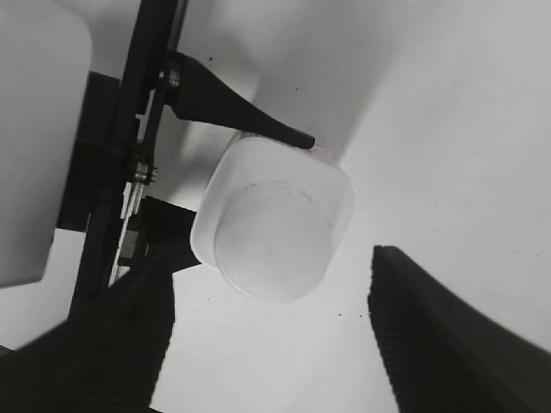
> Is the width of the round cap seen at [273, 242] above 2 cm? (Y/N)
Y
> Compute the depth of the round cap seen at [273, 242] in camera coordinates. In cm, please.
13.5 cm
